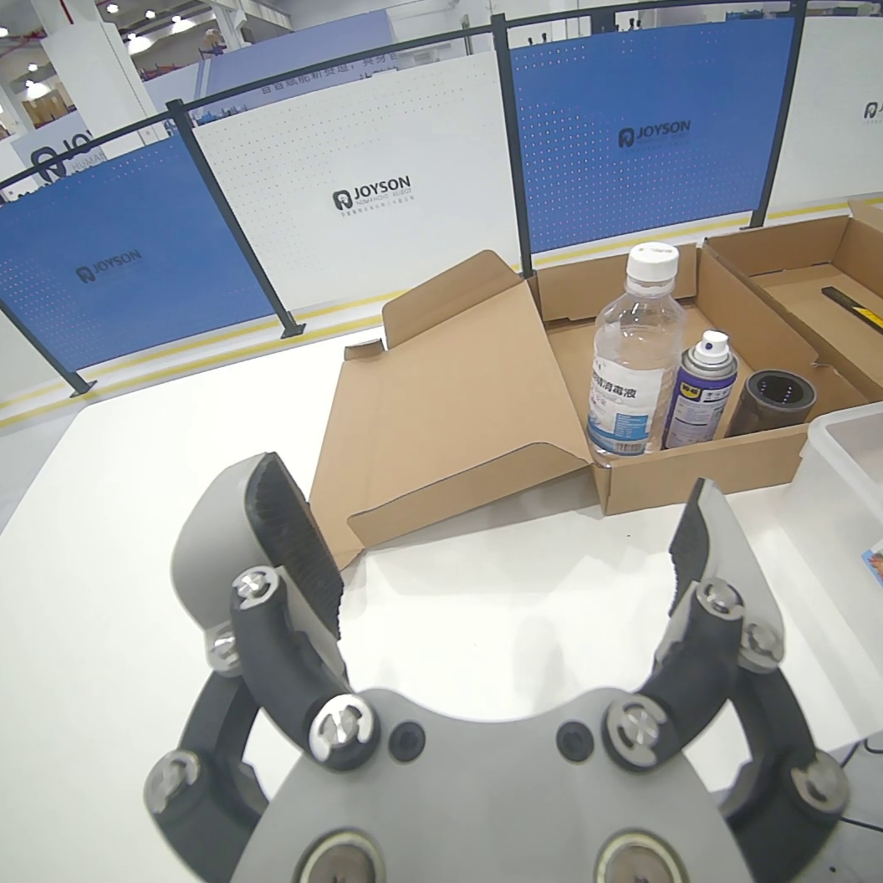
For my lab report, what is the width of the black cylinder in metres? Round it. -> 0.06 metres
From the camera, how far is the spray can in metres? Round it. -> 0.29 metres
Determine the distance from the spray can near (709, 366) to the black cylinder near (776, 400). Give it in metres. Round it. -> 0.08 metres
